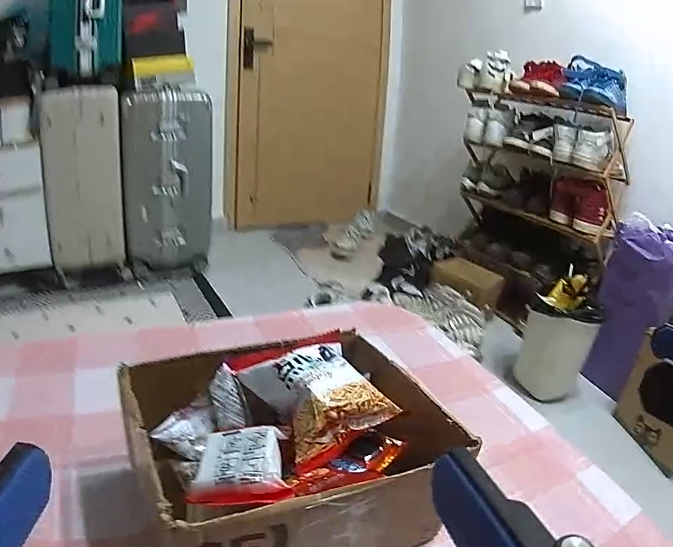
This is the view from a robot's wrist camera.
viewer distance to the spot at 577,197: 172 centimeters
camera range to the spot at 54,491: 32 centimeters
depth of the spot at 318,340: 41 centimeters
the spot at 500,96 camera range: 193 centimeters
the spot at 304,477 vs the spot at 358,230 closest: the spot at 304,477
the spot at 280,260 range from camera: 257 centimeters
